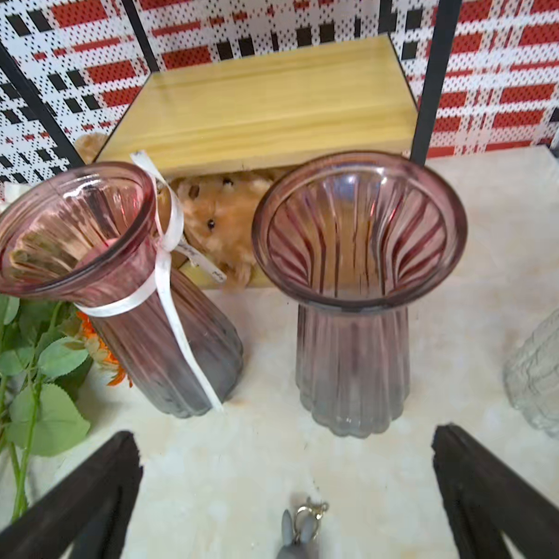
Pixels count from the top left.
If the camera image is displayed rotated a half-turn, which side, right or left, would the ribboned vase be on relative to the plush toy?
right
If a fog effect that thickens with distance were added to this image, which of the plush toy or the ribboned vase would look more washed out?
the plush toy
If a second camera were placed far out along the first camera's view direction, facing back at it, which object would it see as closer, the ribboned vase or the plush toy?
the plush toy
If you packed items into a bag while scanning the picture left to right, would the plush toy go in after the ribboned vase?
yes
